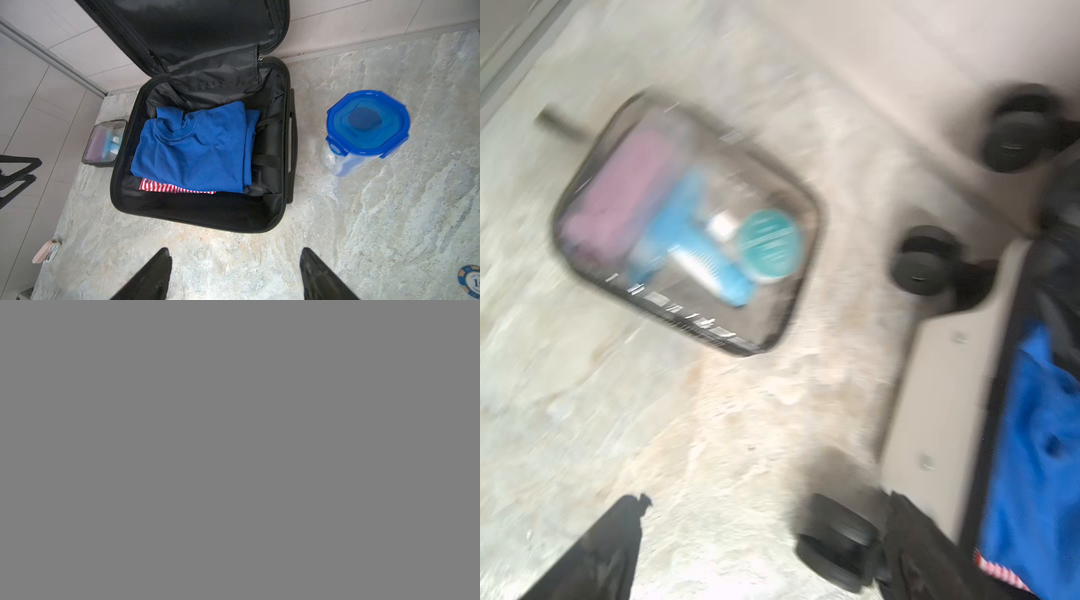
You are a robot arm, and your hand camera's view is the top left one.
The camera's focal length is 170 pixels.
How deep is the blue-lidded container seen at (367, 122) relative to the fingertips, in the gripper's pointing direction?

157 millimeters along the approach axis.

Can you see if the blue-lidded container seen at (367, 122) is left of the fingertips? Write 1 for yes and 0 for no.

0

